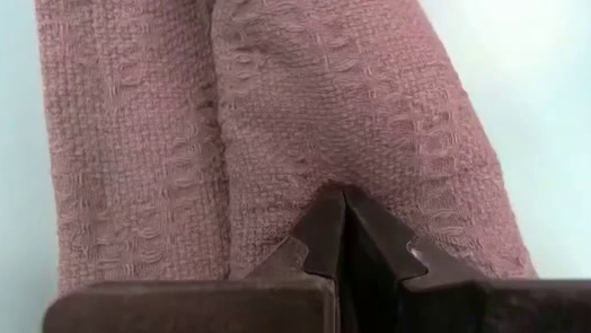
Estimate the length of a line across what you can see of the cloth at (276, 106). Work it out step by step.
True size ≈ 13.3 cm
Endpoints: (46, 114), (469, 100)
Size in pixels = √((469 - 46)² + (114 - 100)²) = 423 px
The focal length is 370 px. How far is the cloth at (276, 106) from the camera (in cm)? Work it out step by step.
Depth = focal length · true size / size in pixels = 370 · 13.3 / 423 = 11.6 cm
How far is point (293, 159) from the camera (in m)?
0.11
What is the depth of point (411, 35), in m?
0.11
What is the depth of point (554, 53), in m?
0.17
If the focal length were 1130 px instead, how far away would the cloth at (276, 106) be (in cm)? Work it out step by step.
Depth = focal length · true size / size in pixels = 1130 · 13.3 / 423 = 35.5 cm
